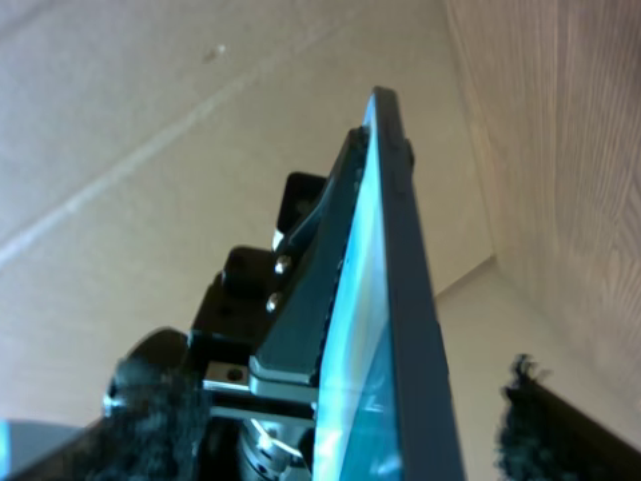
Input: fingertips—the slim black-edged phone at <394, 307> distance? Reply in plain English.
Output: The distance from the fingertips to the slim black-edged phone at <394, 307> is 0.033 m.
